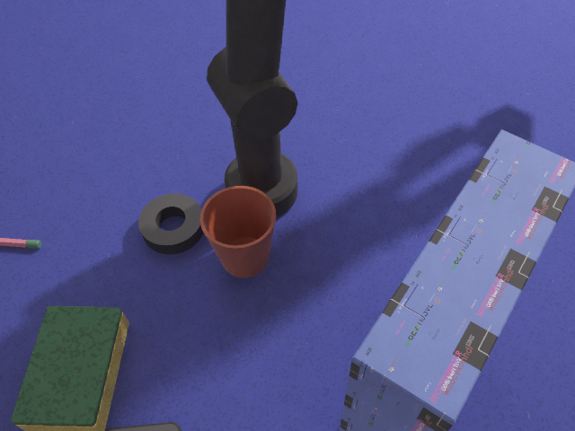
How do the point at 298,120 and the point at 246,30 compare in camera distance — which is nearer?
the point at 246,30

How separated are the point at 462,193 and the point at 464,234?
0.029 m

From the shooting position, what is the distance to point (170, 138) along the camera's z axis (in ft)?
2.363

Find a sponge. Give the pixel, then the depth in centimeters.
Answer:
(72,370), 52.2 centimeters

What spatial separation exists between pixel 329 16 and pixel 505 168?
1.922 ft

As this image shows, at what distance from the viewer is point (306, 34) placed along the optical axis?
0.828 m

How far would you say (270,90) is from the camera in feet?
1.635

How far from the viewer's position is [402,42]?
81.4 cm

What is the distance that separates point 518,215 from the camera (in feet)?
1.036

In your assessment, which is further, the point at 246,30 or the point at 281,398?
the point at 281,398

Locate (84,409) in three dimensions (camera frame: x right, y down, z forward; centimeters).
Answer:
(-17.4, 16.6, 50.2)

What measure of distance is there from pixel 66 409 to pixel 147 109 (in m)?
0.391

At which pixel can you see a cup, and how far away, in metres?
[240, 226], 0.617 metres

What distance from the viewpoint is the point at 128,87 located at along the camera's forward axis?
77.4 cm

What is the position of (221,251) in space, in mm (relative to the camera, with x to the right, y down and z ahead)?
(-63, 35, 554)

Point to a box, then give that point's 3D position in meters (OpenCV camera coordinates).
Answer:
(459, 293), at (0.089, 0.040, 0.290)

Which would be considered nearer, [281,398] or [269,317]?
[281,398]

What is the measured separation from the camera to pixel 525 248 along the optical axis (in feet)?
0.995

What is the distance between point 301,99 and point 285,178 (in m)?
0.164

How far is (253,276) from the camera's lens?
607 mm
